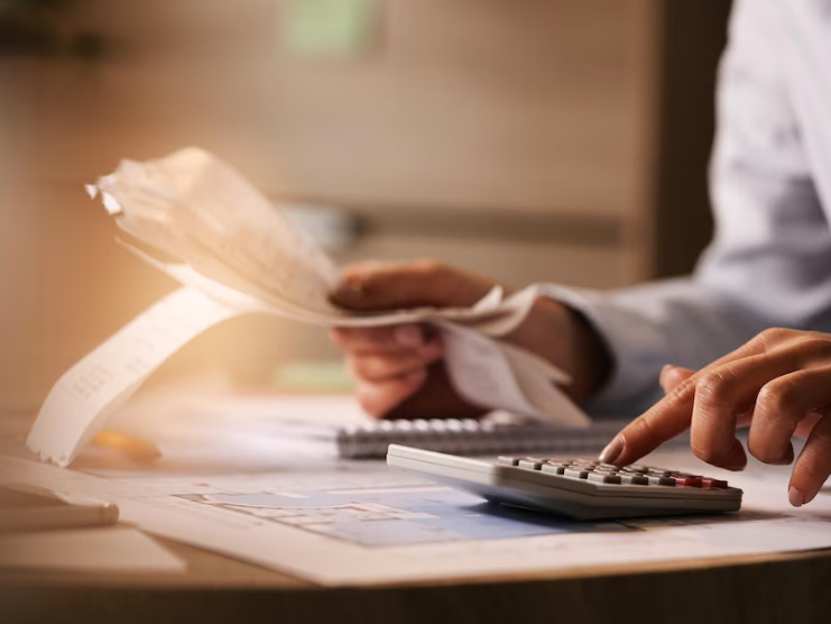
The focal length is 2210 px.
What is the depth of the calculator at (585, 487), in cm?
94.5
